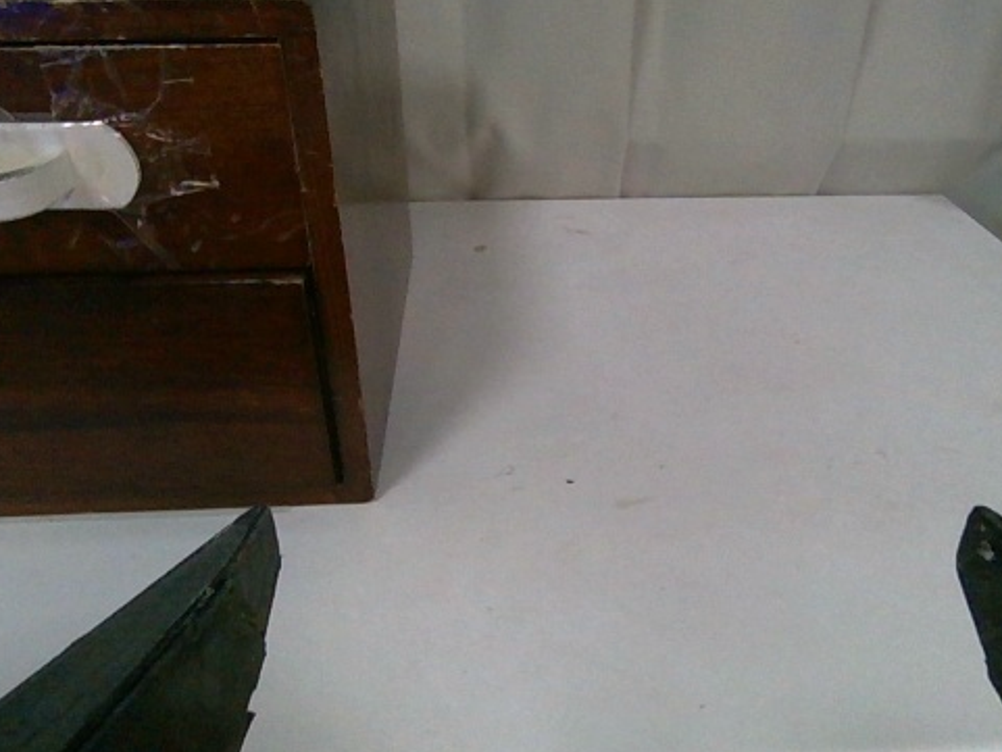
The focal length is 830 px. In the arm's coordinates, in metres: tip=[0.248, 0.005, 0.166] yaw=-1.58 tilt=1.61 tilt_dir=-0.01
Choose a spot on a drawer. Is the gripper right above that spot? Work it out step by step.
Drawer: at (48, 392)
Where the gripper would land: below the picture
Gap right in the picture ≈ -0.203 m
Gap up in the picture ≈ 0.198 m
Picture right, in the arm's axes = (cos(yaw), sin(yaw)) = (cos(-1.58), sin(-1.58)) = (-0.009, -1.000)
Picture up, in the arm's axes = (-sin(yaw), cos(yaw)) = (1.000, -0.009)
Move = gap right × picture right + gap up × picture up = -0.203 × (-0.009, -1.000) + 0.198 × (1.000, -0.009) = (0.200, 0.201) m
Target = tip + move = (0.248, 0.005) + (0.200, 0.201) = (0.448, 0.206) m
Distance to move = √(0.200² + 0.201²) = 0.284 m
Lined up (within 0.02 m)? 0.284 ≥ 0.02, so no
